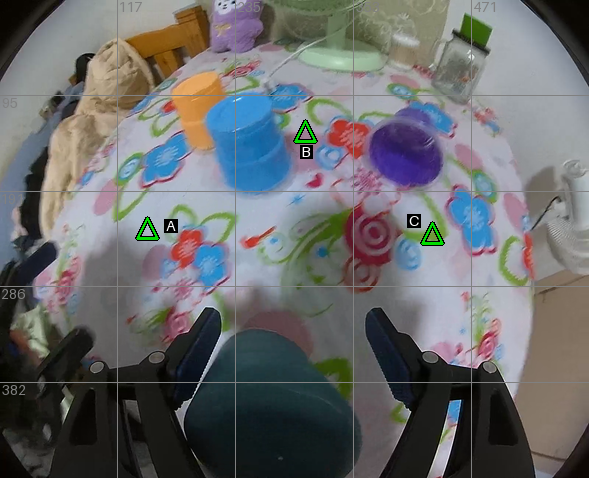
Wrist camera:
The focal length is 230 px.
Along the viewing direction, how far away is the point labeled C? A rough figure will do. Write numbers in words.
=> Eighteen centimetres
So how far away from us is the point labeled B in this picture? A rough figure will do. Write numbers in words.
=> Twenty-three centimetres
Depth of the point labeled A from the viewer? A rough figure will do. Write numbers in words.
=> Twenty centimetres
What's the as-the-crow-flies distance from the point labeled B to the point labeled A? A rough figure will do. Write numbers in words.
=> Twenty centimetres
